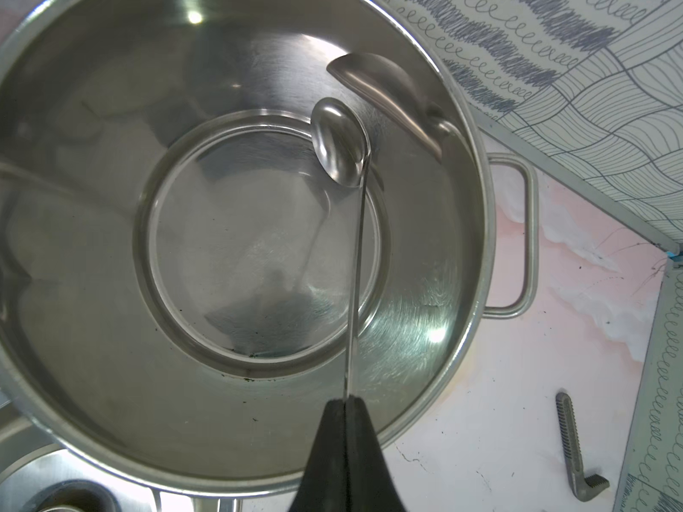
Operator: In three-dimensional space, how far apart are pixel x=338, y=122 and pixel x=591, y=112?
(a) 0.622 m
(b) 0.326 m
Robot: b
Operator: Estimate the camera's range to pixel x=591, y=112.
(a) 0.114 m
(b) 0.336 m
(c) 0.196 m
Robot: b
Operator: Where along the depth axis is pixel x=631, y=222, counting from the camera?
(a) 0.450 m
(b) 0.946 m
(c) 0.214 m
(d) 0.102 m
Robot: a
